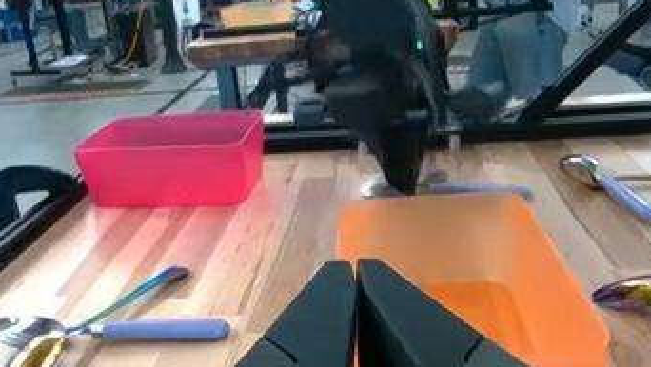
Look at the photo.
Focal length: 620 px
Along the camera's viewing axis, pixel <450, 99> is 486 mm out.
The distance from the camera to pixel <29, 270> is 526 mm.
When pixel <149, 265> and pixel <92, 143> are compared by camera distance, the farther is pixel <92, 143>.
